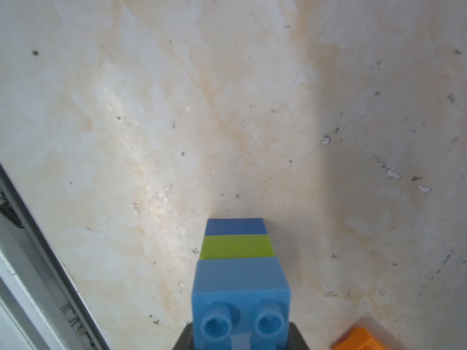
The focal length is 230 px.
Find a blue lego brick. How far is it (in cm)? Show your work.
Position in the image: (218, 225)
Opposite edges: (206, 227), (264, 226)
Span in pixels = √((264 - 206)² + (227 - 226)²) = 58 px
Real span ≈ 3.0 cm
Depth = focal length × real span / span in pixels = 230 × 3.0 / 58 = 11.9 cm
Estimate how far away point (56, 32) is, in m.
0.098
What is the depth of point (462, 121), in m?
0.120
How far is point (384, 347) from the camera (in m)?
0.153
